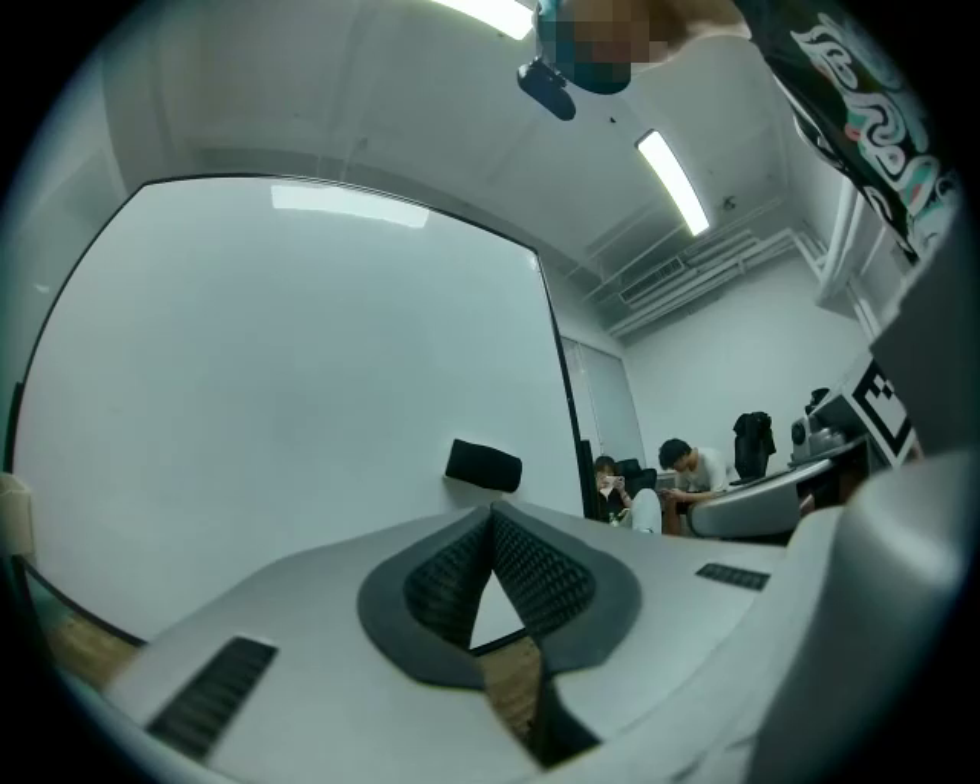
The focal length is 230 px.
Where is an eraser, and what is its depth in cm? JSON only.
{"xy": [481, 466], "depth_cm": 29.8}
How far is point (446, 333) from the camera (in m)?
0.382
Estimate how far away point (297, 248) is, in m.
0.288
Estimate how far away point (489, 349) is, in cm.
41.6
